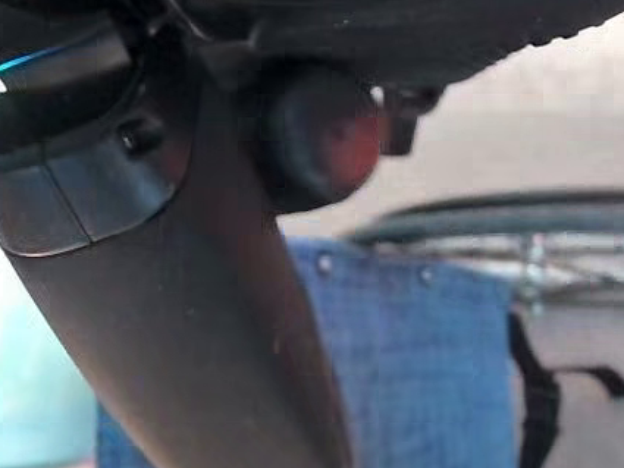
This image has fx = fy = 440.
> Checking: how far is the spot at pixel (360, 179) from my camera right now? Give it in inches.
3.3
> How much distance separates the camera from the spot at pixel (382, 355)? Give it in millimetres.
275
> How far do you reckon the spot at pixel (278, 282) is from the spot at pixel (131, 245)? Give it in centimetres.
2.5
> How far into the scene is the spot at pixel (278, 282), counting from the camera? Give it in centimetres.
7.5
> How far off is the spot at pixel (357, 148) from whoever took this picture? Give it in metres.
0.080
